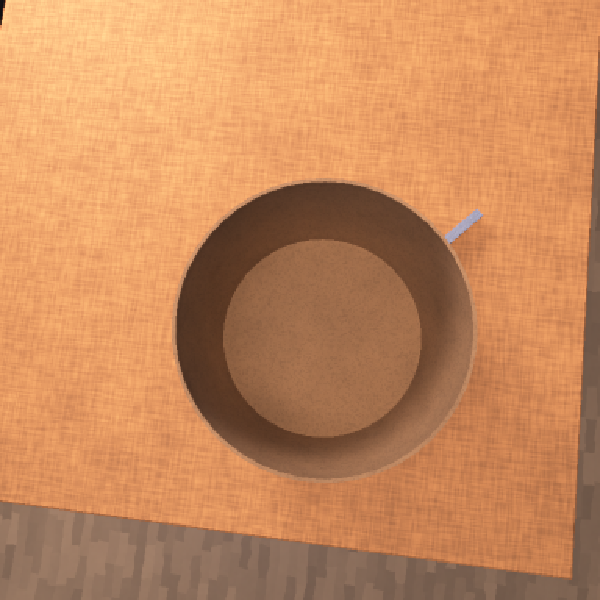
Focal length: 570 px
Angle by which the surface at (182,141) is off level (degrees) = 0
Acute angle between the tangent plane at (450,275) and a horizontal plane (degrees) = 88
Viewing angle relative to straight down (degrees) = 7
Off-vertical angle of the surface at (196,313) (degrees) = 5
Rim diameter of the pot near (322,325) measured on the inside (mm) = 205
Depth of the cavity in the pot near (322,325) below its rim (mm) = 123
